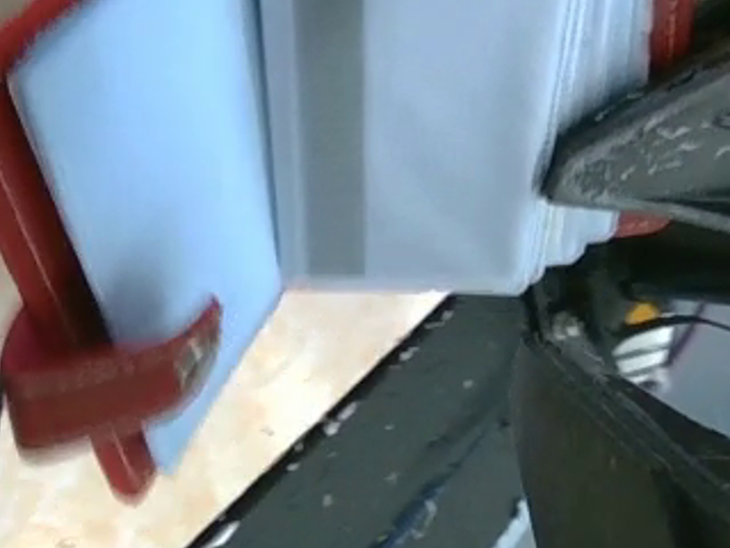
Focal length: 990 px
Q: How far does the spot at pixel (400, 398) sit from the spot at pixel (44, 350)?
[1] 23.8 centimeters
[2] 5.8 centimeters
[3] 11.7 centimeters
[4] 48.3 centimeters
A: 1
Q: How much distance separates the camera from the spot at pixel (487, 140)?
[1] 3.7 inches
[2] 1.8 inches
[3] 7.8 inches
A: 3
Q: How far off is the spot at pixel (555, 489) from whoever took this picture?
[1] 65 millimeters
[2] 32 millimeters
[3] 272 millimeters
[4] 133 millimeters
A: 4
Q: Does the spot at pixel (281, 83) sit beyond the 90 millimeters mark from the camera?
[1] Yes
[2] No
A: 1
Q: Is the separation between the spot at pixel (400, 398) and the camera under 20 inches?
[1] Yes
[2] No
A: 1
